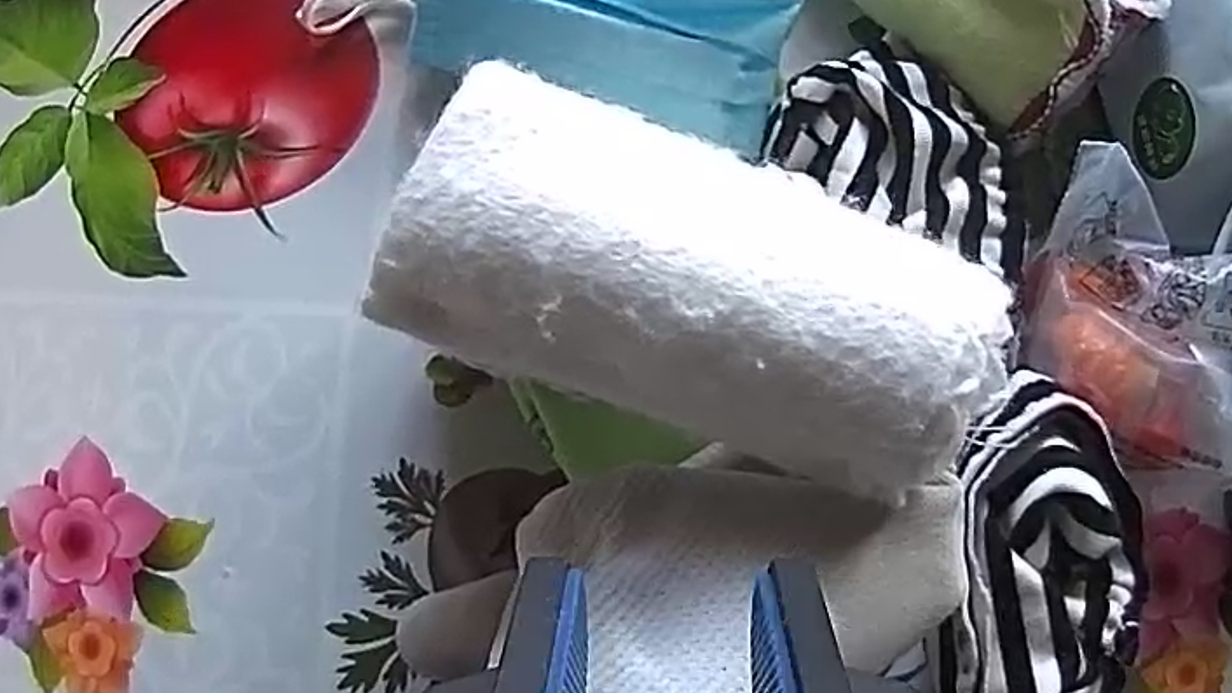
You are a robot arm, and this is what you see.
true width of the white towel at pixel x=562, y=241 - 4.4 centimetres
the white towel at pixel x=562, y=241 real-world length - 10.0 centimetres
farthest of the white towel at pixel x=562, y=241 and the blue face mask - The blue face mask
